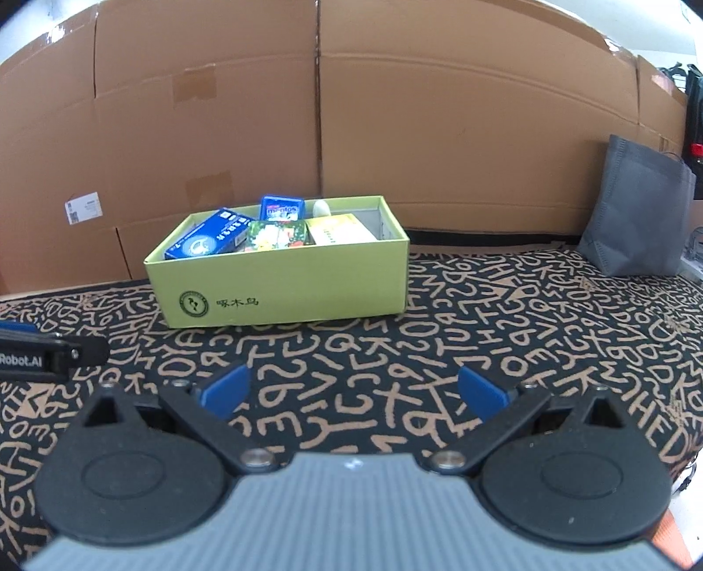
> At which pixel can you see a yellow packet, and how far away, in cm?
<338, 231>, 38 cm
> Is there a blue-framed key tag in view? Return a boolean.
false
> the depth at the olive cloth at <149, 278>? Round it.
no olive cloth in this image
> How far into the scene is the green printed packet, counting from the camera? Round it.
33 cm
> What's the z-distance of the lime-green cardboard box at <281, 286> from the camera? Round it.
32 cm
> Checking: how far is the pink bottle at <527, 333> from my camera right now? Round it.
not in view
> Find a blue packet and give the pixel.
<207, 240>
